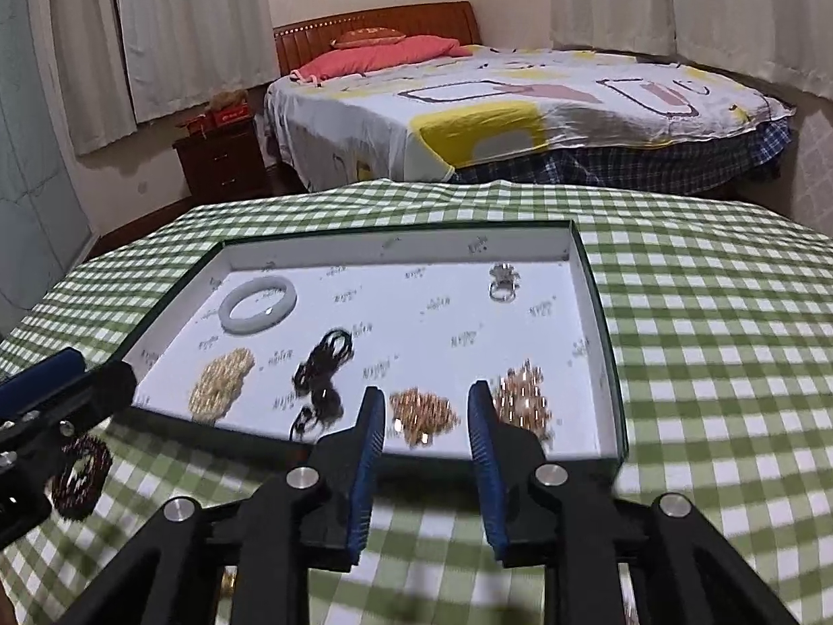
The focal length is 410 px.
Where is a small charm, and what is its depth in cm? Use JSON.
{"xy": [423, 414], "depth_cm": 21.5}
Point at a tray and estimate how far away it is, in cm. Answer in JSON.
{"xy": [415, 305], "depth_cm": 30.3}
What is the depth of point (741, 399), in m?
0.18
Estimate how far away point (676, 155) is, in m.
0.76
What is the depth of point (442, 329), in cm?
27.7
